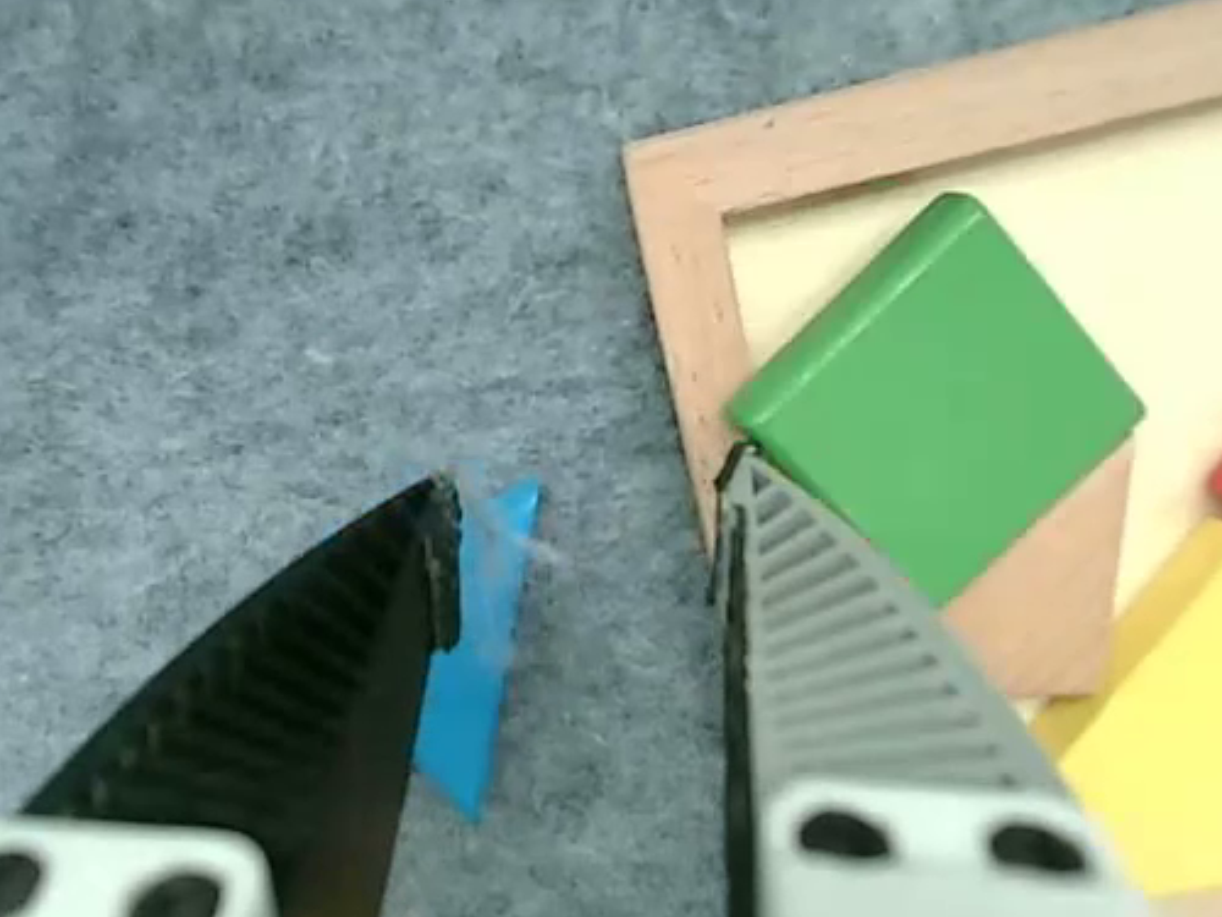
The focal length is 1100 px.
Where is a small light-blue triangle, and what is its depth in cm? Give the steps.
Pixel: (460, 710)
Opposite edges: (447, 793), (501, 492)
Size in pixels = √((501 - 447)² + (793 - 492)²) = 306 px
Physical size ≈ 4.0 cm
Distance = focal length × physical size / size in pixels = 1100 × 4.0 / 306 = 14.4 cm
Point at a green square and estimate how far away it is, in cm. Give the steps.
Pixel: (944, 402)
Opposite edges: (838, 294), (1047, 507)
Size in pixels = √((1047 - 838)² + (507 - 294)²) = 298 px
Physical size ≈ 3.5 cm
Distance = focal length × physical size / size in pixels = 1100 × 3.5 / 298 = 12.9 cm
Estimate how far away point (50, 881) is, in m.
0.071
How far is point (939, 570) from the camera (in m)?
0.127
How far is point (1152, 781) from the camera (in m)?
0.140
